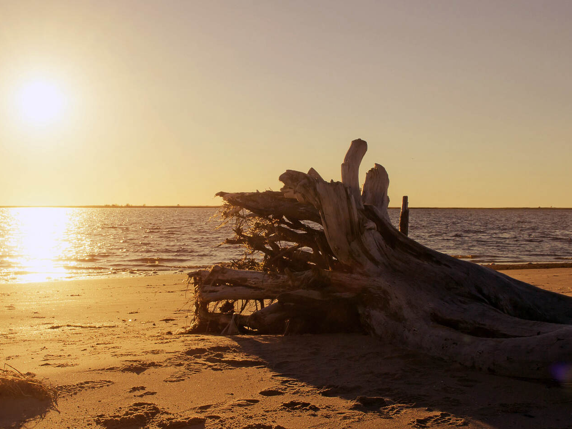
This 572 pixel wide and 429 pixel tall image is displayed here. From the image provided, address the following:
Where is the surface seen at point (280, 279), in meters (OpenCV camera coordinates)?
(-0.08, 0.94, 7.42)

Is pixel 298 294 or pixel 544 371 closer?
pixel 544 371

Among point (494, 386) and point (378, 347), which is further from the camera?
point (378, 347)

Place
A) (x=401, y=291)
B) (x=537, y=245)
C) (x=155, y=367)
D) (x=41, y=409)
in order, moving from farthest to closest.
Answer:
(x=537, y=245) > (x=401, y=291) > (x=155, y=367) > (x=41, y=409)

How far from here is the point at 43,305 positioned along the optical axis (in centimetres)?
1132

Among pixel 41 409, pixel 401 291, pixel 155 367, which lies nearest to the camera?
pixel 41 409

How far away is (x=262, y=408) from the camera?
4269 millimetres

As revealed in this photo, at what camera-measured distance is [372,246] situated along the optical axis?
6715mm

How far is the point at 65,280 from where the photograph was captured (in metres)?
16.9

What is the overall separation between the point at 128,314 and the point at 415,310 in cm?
621

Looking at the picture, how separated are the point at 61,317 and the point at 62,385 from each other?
556cm

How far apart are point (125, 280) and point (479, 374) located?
13.6m

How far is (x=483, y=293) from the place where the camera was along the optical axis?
21.7 feet

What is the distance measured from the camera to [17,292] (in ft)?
44.1

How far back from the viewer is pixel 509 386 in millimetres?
4771

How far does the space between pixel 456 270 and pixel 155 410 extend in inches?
167

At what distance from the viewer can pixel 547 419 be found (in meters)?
4.08

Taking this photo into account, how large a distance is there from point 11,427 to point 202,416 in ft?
4.66

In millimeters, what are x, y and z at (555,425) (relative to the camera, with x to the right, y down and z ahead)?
(2011, 1576, 3958)

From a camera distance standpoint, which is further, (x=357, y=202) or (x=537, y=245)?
(x=537, y=245)

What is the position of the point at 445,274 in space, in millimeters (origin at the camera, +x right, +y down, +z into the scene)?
(2008, 762, 6628)

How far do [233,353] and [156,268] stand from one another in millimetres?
16826

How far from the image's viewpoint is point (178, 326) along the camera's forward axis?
8.62 m
